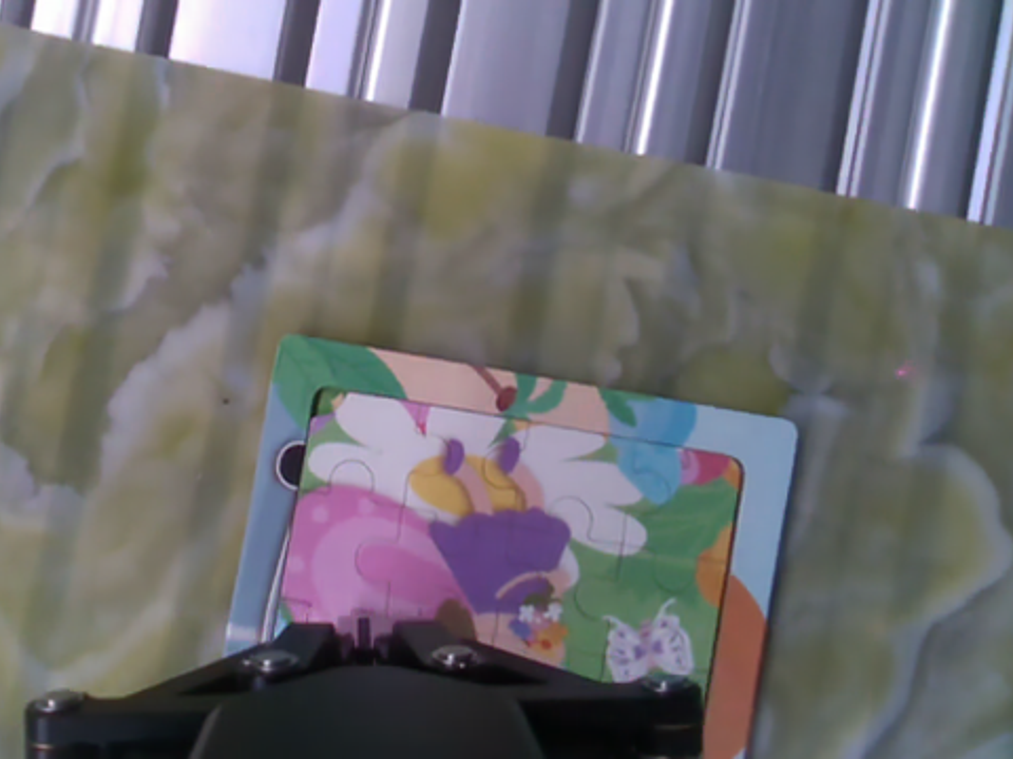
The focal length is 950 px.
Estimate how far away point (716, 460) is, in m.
0.266
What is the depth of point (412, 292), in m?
0.272
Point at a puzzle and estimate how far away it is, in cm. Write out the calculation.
Position in the image: (532, 534)
Edges: (296, 500), (724, 578)
Size in pixels = √((724 - 296)² + (578 - 500)²) = 435 px
Actual size ≈ 12.1 cm
Depth = focal length · actual size / size in pixels = 950 · 12.1 / 435 = 26.4 cm
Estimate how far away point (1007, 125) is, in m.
0.278
